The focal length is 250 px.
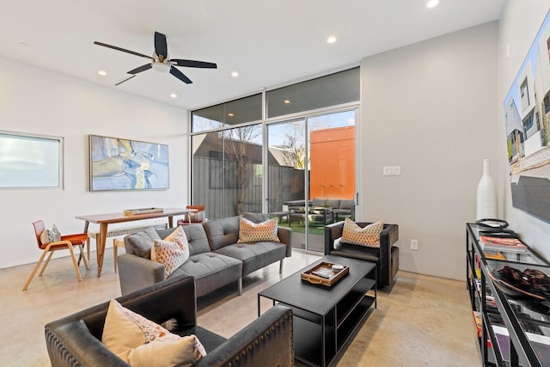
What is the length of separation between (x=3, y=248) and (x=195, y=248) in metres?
3.31

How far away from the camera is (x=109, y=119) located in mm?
4988

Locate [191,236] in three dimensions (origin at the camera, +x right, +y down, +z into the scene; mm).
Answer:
(-1020, 648, 3006)

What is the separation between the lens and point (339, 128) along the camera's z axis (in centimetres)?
431

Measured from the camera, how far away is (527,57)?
1648 millimetres

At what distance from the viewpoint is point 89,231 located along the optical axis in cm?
419

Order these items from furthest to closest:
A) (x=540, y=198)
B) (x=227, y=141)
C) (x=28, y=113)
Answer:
1. (x=227, y=141)
2. (x=28, y=113)
3. (x=540, y=198)

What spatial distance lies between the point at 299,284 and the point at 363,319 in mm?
789

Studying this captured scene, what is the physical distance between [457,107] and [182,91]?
16.1 feet

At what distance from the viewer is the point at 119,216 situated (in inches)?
155

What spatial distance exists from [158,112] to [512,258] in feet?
21.2

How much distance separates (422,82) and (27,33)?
529cm

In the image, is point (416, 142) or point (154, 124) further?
point (154, 124)

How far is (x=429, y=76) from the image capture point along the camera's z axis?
338cm

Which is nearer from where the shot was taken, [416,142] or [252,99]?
[416,142]

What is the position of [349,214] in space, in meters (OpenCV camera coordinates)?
(1.27, 0.53, 4.21)

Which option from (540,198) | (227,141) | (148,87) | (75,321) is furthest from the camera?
(227,141)

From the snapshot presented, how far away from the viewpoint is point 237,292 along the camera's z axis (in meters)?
2.90

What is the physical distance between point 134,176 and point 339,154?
4.30 meters

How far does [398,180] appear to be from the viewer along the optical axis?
360cm

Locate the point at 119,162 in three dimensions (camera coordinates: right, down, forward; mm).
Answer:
(-3212, -425, 5086)

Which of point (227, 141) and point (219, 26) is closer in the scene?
point (219, 26)

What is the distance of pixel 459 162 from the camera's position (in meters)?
3.18
